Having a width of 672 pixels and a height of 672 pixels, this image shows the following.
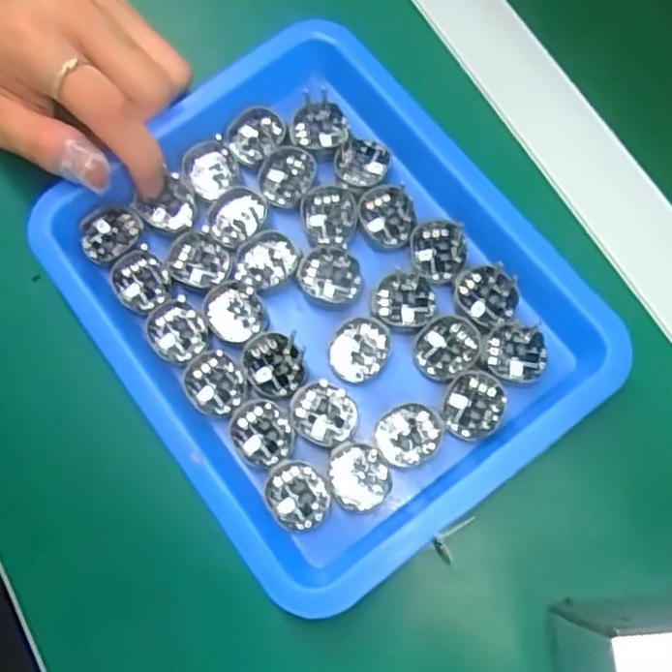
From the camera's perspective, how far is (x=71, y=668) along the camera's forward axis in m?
0.311

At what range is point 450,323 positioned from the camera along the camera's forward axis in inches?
11.91

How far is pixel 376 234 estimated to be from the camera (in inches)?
12.52

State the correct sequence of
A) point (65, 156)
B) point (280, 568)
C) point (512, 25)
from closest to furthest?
point (280, 568), point (65, 156), point (512, 25)

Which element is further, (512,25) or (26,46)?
(512,25)

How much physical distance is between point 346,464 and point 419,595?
70 millimetres

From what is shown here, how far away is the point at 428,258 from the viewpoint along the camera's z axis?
314 millimetres

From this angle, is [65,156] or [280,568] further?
[65,156]

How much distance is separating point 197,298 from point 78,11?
13.2cm

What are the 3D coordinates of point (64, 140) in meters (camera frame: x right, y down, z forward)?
(-0.115, -0.083, 0.300)

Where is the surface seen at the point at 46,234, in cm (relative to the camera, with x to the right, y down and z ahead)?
(-12.7, -4.4, 31.0)

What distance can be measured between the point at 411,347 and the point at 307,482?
72mm

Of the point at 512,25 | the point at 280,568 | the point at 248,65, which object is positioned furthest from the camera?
the point at 512,25

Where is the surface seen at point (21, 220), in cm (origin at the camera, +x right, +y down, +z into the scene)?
(-15.7, -5.8, 35.4)

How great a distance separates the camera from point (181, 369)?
1.008 ft

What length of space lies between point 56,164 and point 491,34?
0.735 feet

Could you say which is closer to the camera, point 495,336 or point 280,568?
point 280,568

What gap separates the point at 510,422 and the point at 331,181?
13.4 cm

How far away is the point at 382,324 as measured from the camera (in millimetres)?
304

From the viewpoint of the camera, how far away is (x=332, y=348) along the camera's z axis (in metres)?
0.303

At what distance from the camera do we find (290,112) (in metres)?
0.333

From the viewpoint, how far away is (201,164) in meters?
0.329

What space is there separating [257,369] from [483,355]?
0.316ft
